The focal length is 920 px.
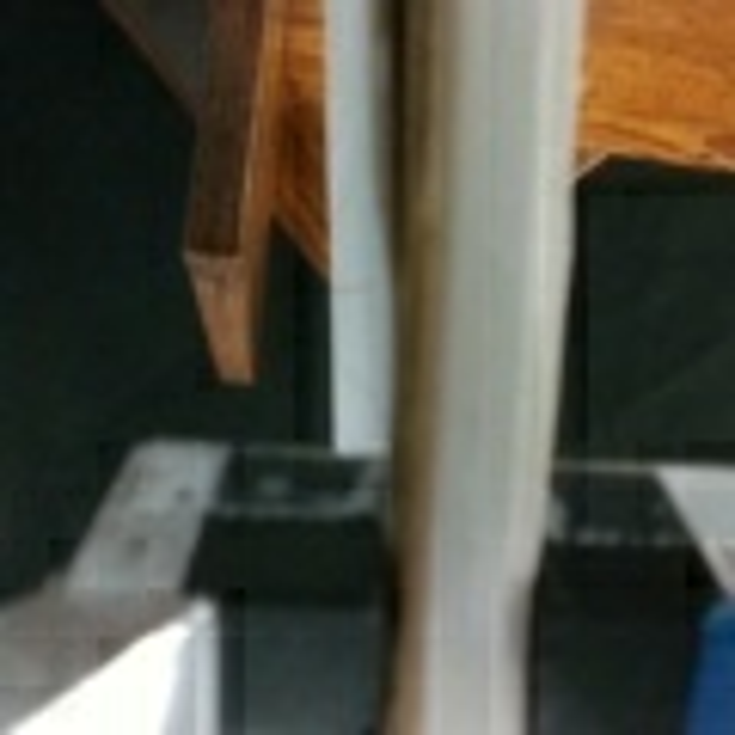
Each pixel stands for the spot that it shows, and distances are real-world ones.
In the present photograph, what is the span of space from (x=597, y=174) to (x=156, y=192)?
296 millimetres

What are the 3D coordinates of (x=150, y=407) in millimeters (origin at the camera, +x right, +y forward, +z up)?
(-172, 648, -7)

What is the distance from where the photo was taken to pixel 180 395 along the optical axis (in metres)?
0.646

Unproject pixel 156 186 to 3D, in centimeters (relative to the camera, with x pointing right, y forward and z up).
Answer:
(-16.5, 64.0, 14.5)

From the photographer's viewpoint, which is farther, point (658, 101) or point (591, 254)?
point (591, 254)

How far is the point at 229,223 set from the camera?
219mm

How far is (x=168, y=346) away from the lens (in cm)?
64.5

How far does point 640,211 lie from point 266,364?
26.4cm

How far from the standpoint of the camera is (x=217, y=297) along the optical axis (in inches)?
9.49

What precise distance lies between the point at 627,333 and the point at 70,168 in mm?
392

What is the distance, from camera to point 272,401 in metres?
0.639

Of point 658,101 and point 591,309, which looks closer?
point 658,101

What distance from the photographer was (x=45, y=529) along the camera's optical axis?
64.7cm

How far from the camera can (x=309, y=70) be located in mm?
350

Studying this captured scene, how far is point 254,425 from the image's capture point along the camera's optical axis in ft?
2.104

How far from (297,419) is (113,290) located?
156mm

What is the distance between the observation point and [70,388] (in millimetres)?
651

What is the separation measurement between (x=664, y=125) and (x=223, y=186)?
211 millimetres

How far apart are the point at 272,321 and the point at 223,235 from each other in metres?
0.420

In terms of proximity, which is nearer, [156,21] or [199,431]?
[156,21]

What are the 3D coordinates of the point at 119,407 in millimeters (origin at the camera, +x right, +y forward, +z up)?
(-194, 650, -7)
